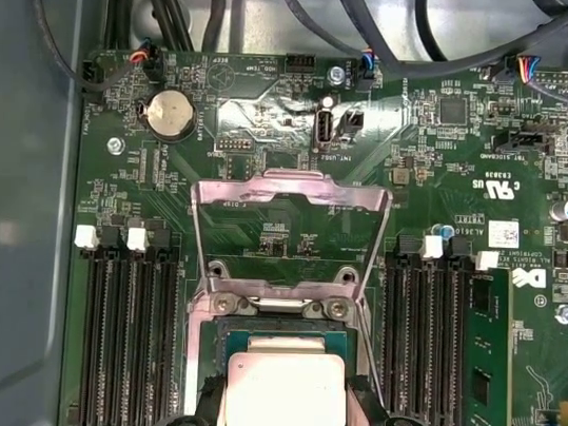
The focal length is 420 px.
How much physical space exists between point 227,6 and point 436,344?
0.180m

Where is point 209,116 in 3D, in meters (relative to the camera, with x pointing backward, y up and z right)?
(-0.181, 0.042, -0.033)

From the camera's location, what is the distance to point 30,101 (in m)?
0.142

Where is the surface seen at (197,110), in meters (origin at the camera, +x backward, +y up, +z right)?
(-0.181, 0.045, -0.038)

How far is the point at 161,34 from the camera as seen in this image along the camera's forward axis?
0.197 metres

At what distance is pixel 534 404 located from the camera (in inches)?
6.99

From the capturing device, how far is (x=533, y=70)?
0.565 feet

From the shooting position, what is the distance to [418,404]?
17.2cm

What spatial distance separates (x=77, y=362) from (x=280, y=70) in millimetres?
152

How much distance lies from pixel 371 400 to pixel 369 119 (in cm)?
11.3

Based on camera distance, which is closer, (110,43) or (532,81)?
(532,81)

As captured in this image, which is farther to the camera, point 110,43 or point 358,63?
point 110,43

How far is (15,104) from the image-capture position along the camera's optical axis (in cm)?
13.4

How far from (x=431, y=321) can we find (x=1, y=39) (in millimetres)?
185

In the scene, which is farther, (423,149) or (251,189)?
(423,149)

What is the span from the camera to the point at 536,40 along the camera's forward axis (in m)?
0.178

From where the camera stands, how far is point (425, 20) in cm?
19.3
